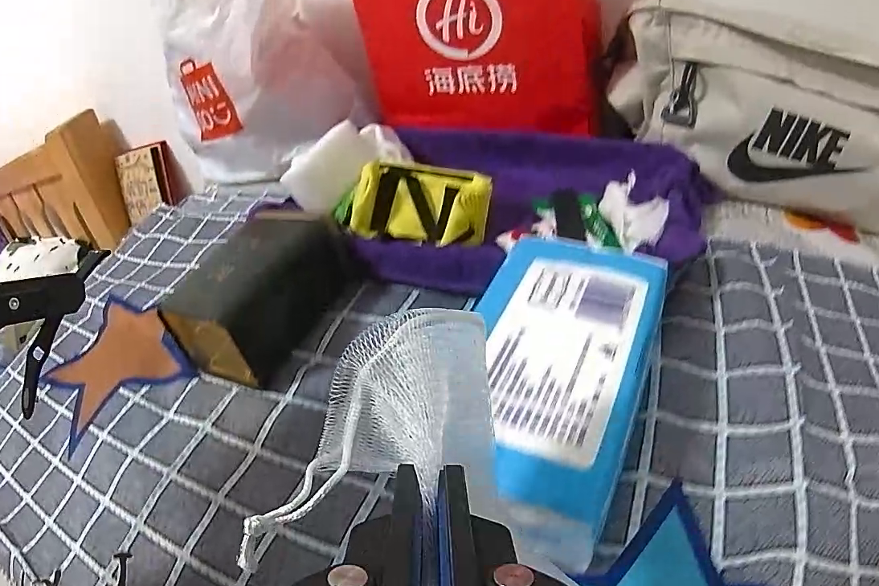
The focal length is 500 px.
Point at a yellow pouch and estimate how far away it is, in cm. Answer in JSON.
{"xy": [399, 199], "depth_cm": 37.7}
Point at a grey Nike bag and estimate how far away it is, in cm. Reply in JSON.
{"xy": [791, 116], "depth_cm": 30.1}
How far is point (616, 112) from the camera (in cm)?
44.7
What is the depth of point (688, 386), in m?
0.255
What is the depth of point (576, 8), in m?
0.344
